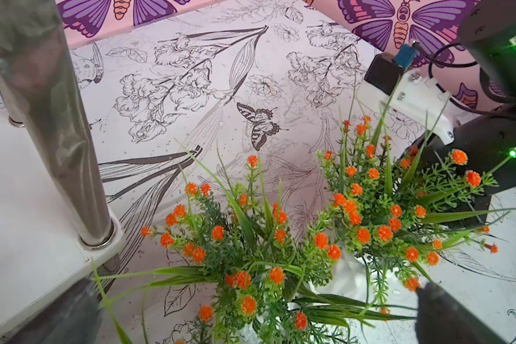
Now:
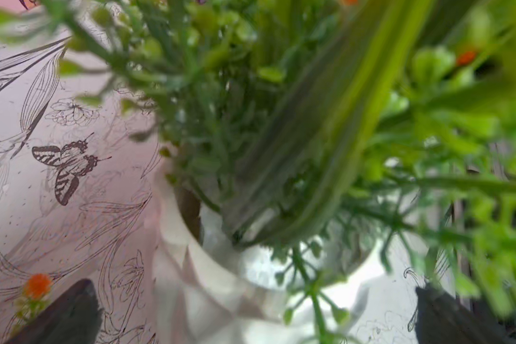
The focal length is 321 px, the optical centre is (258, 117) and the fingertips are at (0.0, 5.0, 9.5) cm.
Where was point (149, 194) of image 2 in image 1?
[313, 166]
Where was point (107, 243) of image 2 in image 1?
[284, 187]
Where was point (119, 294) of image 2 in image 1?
[291, 224]
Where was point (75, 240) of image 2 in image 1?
[263, 176]
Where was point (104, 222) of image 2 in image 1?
[282, 173]
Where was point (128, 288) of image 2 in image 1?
[297, 223]
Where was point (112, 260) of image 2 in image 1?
[287, 200]
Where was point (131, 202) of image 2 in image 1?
[300, 167]
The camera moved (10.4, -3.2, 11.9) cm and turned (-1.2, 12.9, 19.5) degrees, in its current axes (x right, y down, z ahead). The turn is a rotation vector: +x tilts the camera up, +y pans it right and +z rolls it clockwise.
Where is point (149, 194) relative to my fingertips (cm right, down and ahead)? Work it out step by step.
Match in image 1: (313, 166)
Lens distortion: small
Corrected for the turn = (313, 166) rotated by (1.2, -12.9, -19.5) degrees = (253, 150)
Parallax in x = 253 - 149 = 104 px
Pixels from centre = 253 - 258 = -5 px
Depth = (focal length × move right - pixels from centre × move ahead) / parallax = (321 × 10.4 - (-5) × 11.9) / 104 = (3338.4 - (-59.5)) / 104 = 3397.9 / 104 = 32.7 cm
Right of the camera ≈ -11.1 cm
Down from the camera ≈ 7.4 cm
Offset = (right, down, depth) - fingertips = (-11.1, 7.4, 32.7) - (0.0, 5.0, 9.5) = (-11.1, 2.4, 23.2) cm
Would closing now pinch that exact spot? no
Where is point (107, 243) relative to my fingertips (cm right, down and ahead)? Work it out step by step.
Match in image 1: (284, 187)
Lens distortion: small
Corrected for the turn = (284, 187) rotated by (1.2, -12.9, -19.5) degrees = (234, 180)
Parallax in x = 234 - 107 = 127 px
Pixels from centre = 234 - 258 = -24 px
Depth = (focal length × move right - pixels from centre × move ahead) / parallax = (321 × 10.4 - (-24) × 11.9) / 127 = (3338.4 - (-285.6)) / 127 = 3624 / 127 = 28.5 cm
Right of the camera ≈ -13.4 cm
Down from the camera ≈ 10.5 cm
Offset = (right, down, depth) - fingertips = (-13.4, 10.5, 28.5) - (0.0, 5.0, 9.5) = (-13.4, 5.5, 19.0) cm
Would closing now pinch that exact spot? no
